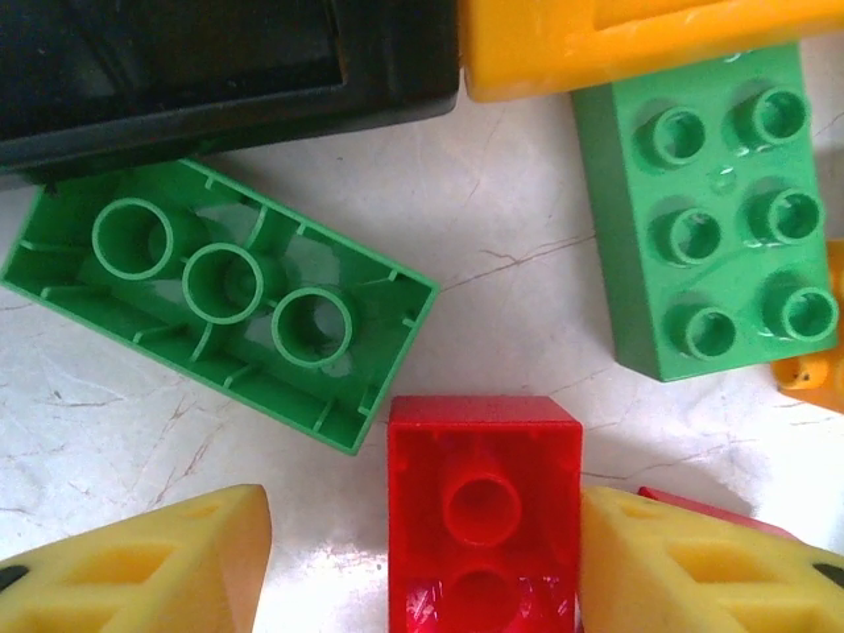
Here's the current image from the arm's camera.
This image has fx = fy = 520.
Which way the green lego at [224, 297] moves to reach the upside-down red lego at [484, 508], left or right in the image: right.
The photo shows the black bin at [224, 66], relative to the upside-down red lego at [484, 508], on the left.
In terms of distance from the viewer, the black bin at [224, 66] is, compared with the green lego at [224, 297], closer.
best vertical move in the frame to get closer to the black bin at [224, 66]: up
the on-screen vertical direction for getting the black bin at [224, 66] to the upside-down red lego at [484, 508] is down
For the upside-down red lego at [484, 508] versus the green lego at [224, 297] in the camera frame, the vertical direction is down.
